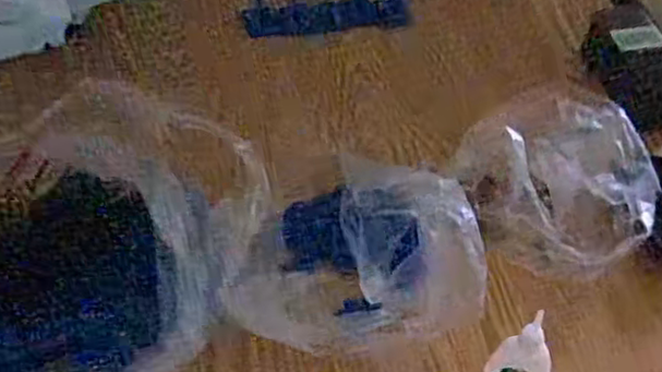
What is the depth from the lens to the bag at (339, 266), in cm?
54.6
